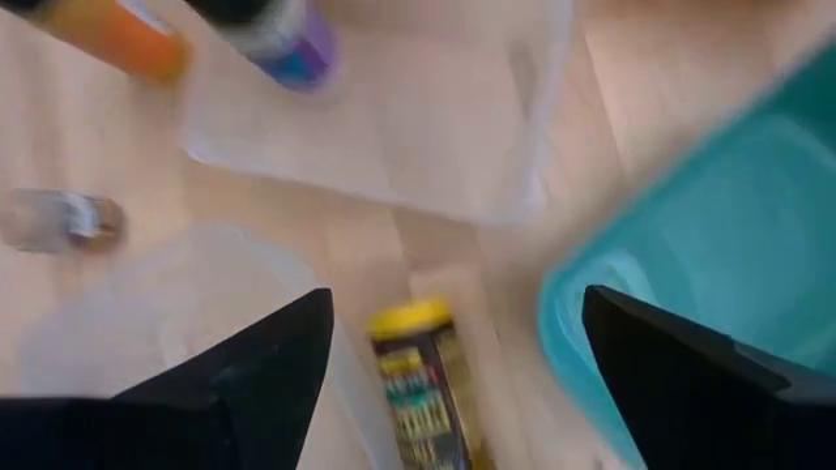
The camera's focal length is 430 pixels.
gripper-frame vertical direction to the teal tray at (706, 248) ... down
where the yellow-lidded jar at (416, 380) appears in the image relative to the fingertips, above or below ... below
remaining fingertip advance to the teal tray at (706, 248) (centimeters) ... 12.6
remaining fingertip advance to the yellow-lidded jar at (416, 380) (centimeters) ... 8.3
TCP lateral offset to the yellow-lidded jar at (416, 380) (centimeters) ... 1.1 left
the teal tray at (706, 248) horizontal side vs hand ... right
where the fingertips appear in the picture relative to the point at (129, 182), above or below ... below
